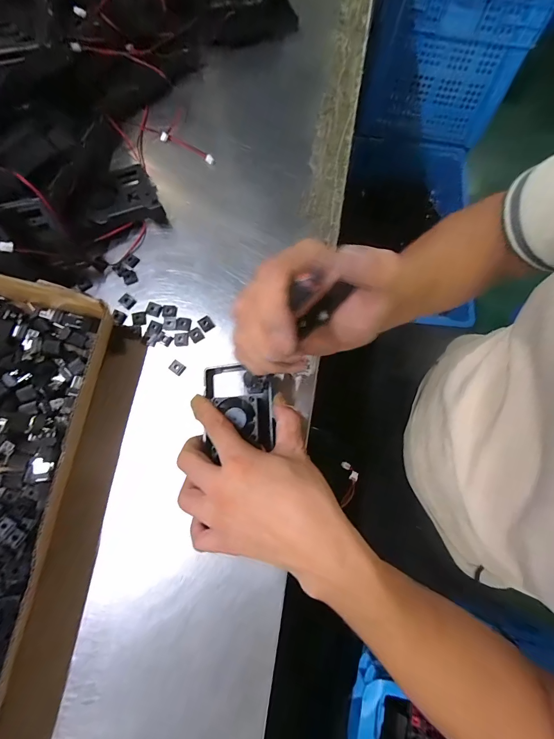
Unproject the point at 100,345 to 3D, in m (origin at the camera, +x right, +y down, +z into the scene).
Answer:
(-0.164, -0.023, 0.304)

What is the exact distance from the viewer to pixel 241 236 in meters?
0.360

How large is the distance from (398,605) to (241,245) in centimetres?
34.4

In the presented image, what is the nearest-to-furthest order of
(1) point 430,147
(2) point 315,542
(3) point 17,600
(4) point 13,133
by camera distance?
1. (2) point 315,542
2. (3) point 17,600
3. (4) point 13,133
4. (1) point 430,147

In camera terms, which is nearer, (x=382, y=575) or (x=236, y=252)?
(x=382, y=575)

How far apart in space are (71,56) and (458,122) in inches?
39.32

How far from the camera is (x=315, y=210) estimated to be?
367 millimetres

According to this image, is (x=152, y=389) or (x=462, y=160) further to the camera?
(x=462, y=160)

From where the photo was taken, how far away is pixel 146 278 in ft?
1.153

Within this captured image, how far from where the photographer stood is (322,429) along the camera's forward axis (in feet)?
1.701

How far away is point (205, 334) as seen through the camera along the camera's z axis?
1.103ft

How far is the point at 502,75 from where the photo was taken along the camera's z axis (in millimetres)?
834

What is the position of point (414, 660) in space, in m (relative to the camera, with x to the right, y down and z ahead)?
(0.094, 0.199, 0.225)

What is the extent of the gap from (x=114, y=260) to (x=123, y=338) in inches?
3.55

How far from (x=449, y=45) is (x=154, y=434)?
1115mm

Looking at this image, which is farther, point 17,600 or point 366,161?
point 366,161

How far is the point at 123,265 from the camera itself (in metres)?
0.353

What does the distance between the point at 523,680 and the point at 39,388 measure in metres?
0.444

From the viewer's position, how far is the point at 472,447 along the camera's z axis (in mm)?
341

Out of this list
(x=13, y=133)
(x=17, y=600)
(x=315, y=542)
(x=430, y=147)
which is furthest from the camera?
(x=430, y=147)

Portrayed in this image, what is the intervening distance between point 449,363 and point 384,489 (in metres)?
0.205

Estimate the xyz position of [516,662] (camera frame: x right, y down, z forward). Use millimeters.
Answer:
(180, 220, 247)

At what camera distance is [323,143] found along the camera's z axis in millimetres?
385
